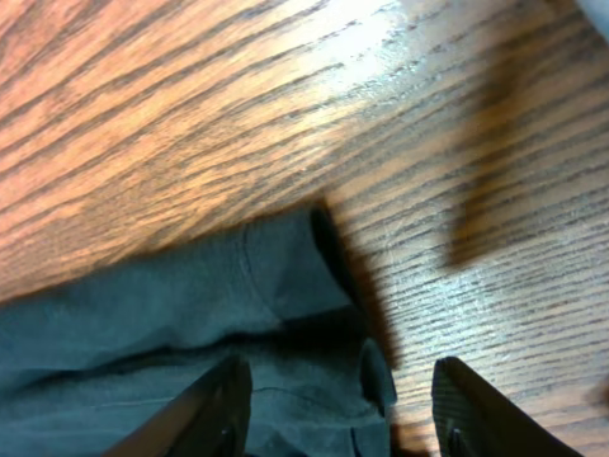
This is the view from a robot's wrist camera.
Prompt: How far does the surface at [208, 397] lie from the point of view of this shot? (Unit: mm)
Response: It's roughly 73 mm from the lens.

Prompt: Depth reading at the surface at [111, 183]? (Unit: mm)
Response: Roughly 131 mm from the viewpoint.

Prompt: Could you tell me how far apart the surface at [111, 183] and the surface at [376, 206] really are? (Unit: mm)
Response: The distance is about 82 mm.

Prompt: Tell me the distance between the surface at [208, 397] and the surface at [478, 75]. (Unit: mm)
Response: About 82 mm.

